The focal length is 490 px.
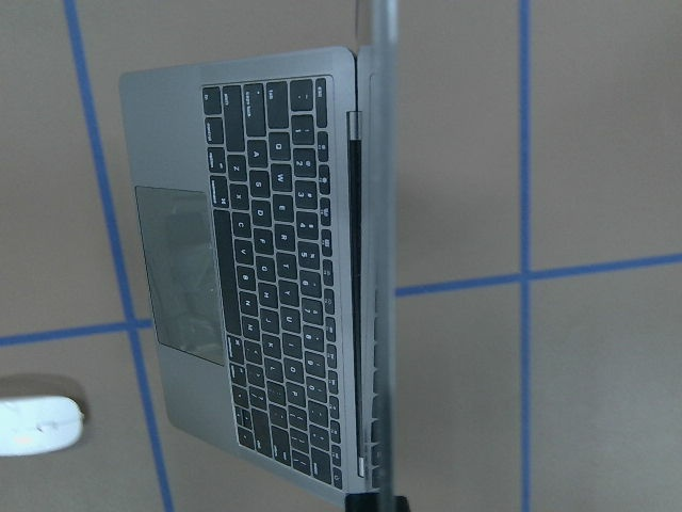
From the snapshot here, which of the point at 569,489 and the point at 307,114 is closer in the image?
the point at 307,114

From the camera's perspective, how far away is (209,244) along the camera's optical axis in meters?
0.322

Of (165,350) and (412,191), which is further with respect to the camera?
(412,191)

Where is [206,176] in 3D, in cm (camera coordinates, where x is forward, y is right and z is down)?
(30.7, -8.4, -5.1)

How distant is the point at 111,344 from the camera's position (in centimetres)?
48.1

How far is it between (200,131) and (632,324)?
1.517 feet

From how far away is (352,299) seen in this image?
0.888 feet

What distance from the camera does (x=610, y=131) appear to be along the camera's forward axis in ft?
1.524

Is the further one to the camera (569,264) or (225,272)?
(569,264)

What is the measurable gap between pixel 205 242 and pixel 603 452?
49.2 cm

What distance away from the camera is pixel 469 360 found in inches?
20.20

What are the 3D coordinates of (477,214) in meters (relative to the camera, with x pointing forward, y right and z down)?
(0.479, 0.132, -0.042)

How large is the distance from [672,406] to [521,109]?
1.194ft

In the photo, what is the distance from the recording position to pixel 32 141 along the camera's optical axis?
0.442 m

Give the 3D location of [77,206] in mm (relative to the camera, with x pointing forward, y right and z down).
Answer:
(455, -243, -48)

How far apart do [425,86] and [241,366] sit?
29.4 cm

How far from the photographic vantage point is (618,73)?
0.452 meters

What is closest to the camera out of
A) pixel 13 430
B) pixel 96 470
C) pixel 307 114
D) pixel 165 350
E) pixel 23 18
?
pixel 307 114

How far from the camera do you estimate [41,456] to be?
504mm

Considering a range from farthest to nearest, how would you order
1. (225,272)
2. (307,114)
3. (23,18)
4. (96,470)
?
(96,470)
(23,18)
(225,272)
(307,114)

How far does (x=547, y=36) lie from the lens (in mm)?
444

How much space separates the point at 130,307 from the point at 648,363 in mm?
533

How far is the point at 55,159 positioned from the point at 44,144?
0.052ft
